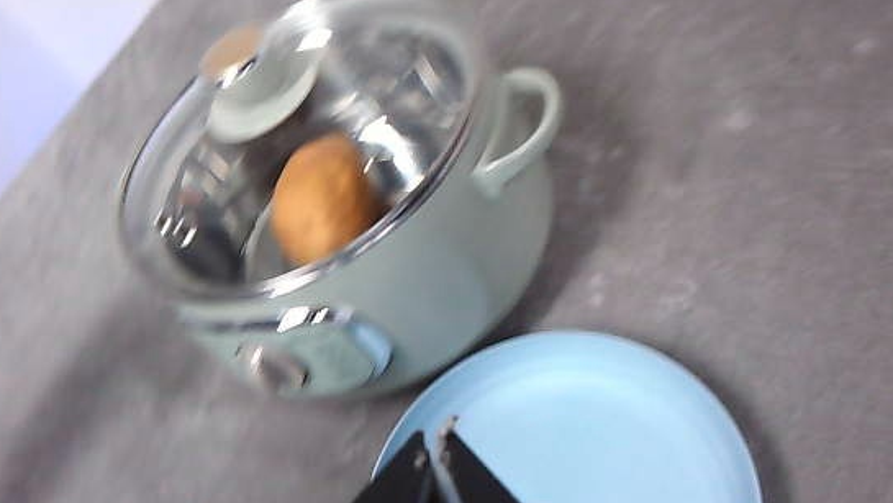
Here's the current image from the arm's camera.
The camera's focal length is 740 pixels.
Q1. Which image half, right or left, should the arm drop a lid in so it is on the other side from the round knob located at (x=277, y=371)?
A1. right

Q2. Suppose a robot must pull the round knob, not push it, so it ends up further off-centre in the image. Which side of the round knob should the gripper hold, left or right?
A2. left

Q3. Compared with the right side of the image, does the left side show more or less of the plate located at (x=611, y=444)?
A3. less

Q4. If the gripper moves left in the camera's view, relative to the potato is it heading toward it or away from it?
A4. toward it

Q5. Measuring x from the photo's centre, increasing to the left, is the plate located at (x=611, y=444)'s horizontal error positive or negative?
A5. negative

